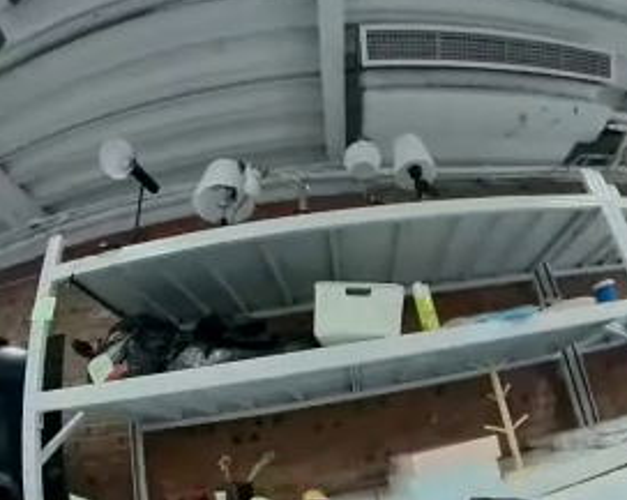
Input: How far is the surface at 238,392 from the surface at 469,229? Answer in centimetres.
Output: roughly 94.8cm
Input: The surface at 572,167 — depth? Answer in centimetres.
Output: roughly 171.6cm
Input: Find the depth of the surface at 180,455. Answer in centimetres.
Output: roughly 130.0cm
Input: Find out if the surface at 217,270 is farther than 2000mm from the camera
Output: nope
